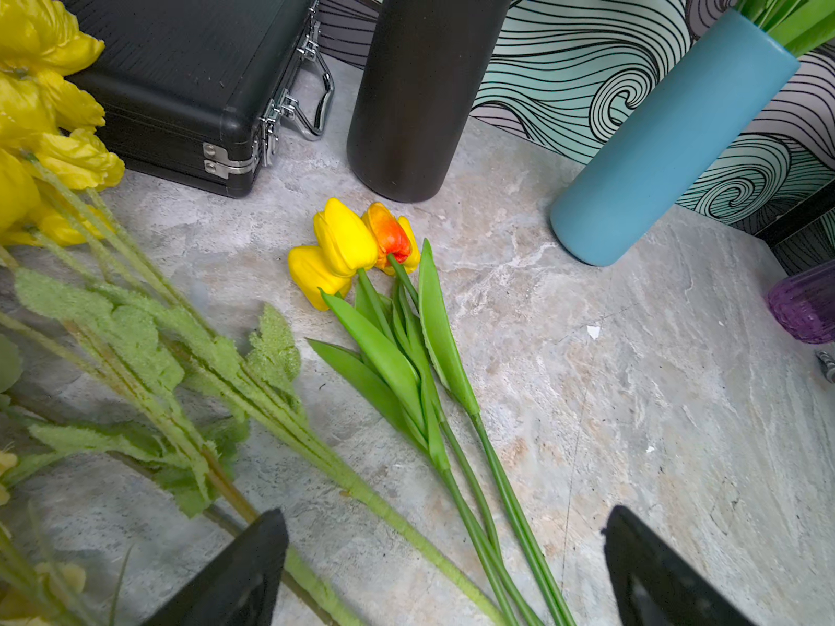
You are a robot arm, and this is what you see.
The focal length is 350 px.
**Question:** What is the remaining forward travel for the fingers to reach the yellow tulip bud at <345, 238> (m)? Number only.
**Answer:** 0.156

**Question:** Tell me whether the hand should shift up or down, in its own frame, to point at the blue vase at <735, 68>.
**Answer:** up

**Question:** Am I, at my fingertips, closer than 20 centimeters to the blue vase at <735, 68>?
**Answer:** no

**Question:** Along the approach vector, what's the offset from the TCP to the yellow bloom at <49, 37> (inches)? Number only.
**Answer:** 6.1

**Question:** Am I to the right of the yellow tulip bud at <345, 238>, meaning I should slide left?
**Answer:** yes

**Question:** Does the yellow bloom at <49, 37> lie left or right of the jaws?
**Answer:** left

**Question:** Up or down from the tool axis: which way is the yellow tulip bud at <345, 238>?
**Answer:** up

